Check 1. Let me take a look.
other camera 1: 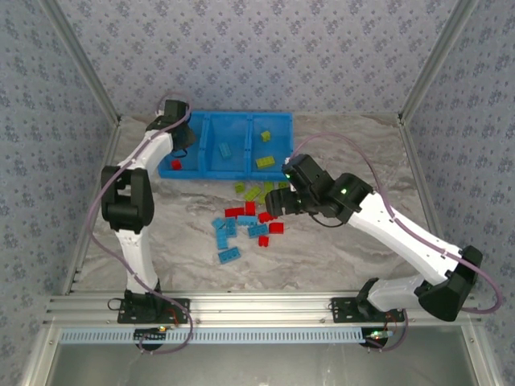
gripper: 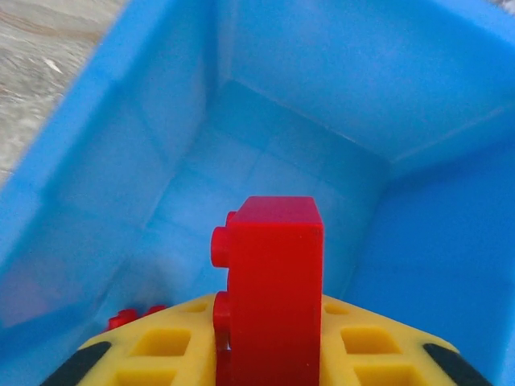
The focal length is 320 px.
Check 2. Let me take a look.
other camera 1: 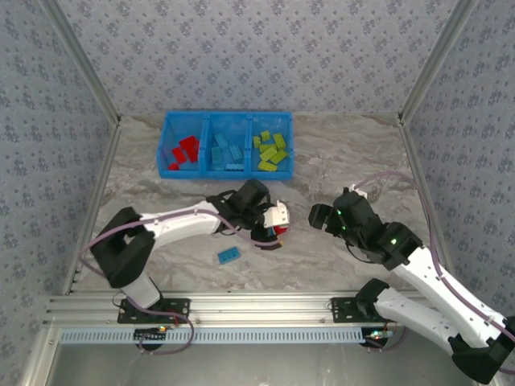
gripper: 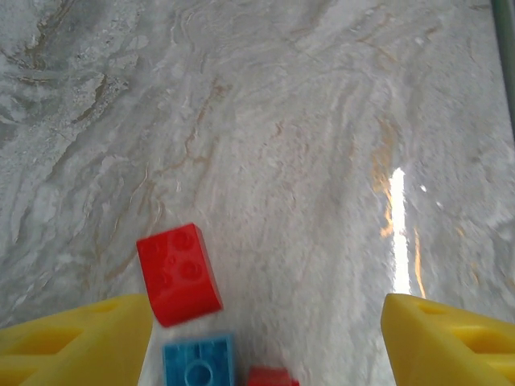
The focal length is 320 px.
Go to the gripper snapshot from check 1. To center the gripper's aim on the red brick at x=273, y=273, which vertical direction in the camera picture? Up.
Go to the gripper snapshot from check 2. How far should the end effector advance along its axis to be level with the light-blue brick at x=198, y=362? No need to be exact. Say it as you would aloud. One inch.
